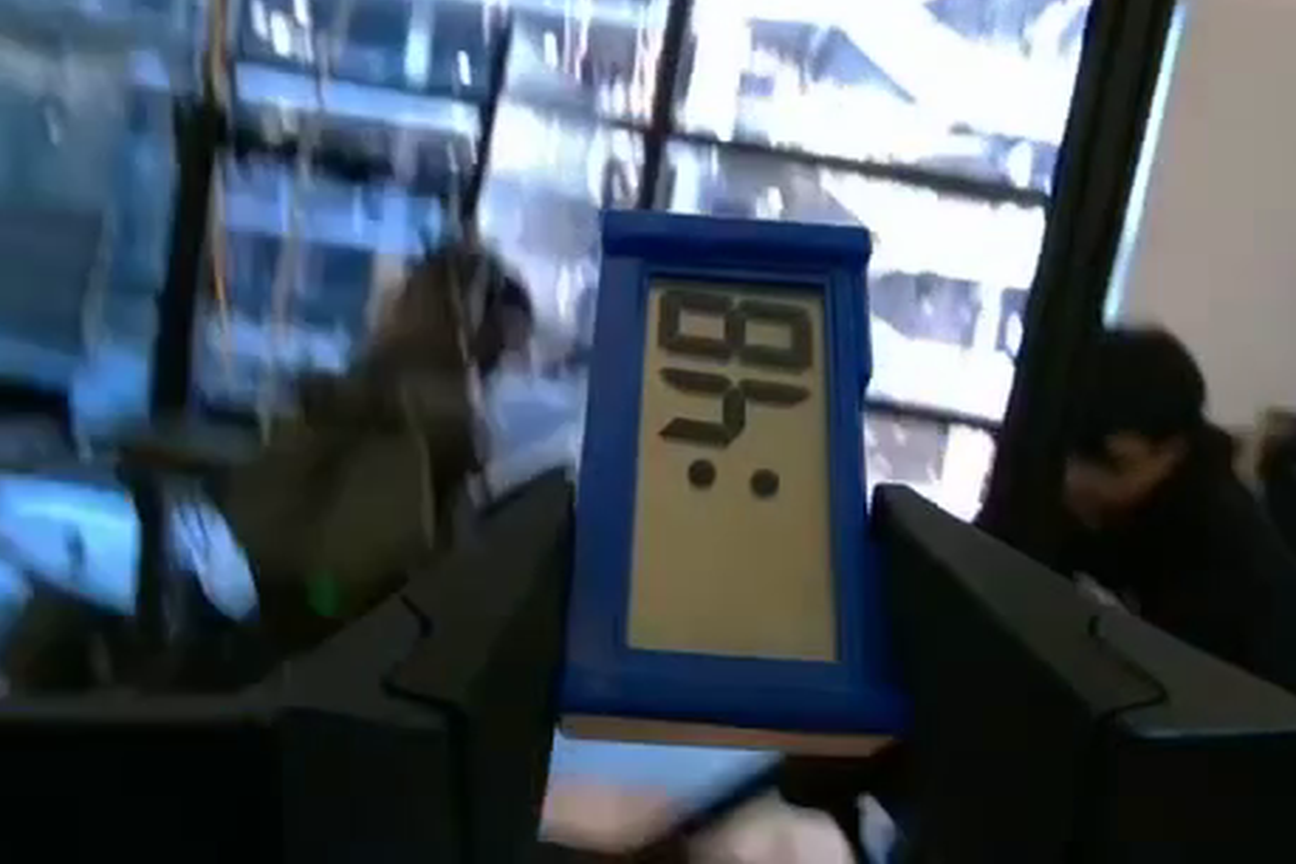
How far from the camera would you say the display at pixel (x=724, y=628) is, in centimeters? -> 9.6 cm.
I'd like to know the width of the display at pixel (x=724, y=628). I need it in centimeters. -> Just about 3.1 cm.
